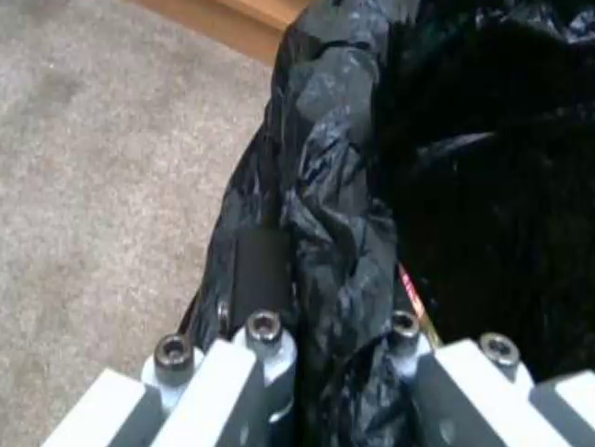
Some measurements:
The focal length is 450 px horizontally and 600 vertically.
> Depth reading at the surface at 581,7, in cm?
18.3
> what is distance between the surface at 89,341 and the surface at 581,7
[cm]
38.4
> Estimate the distance between the camera and the surface at 35,383. [cm]
35.2
